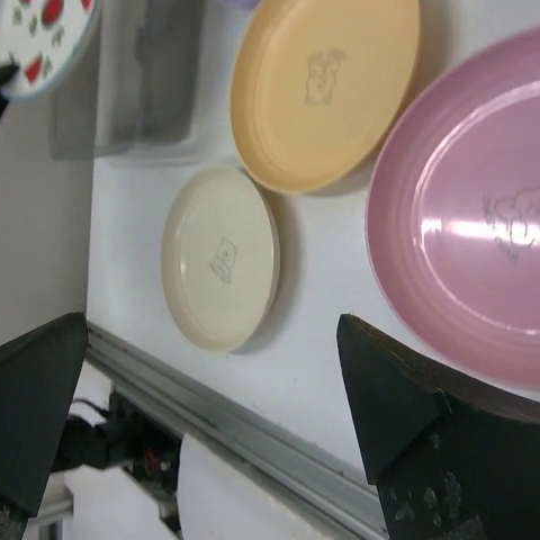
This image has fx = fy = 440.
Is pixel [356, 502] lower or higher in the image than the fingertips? lower
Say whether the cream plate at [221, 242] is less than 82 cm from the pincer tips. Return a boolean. true
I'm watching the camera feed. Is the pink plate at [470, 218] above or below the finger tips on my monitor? above
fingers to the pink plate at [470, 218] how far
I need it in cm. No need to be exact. 22
